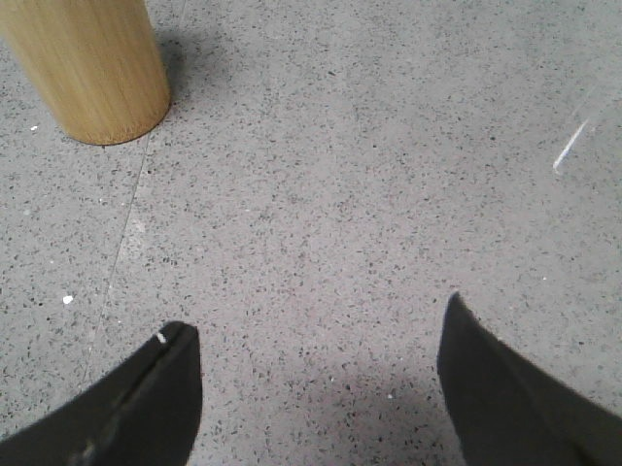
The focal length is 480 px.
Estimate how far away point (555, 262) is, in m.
0.289
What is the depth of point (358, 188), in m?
0.313
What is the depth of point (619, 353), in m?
0.263
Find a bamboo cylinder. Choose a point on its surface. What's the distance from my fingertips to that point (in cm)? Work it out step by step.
Where the fingertips would meet: at (320, 352), depth ≈ 11.7 cm
Bamboo cylinder: at (87, 64), depth ≈ 26.6 cm
Ahead = object depth − fingertip depth = 26.6 − 11.7 = 14.9 cm
Right of the fingertips ≈ -12.4 cm
Down from the fingertips ≈ -11.9 cm
Total distance = √(ahead² + right² + down²) = √(14.9² + (-12.4)² + (-11.9)²) = 22.7 cm
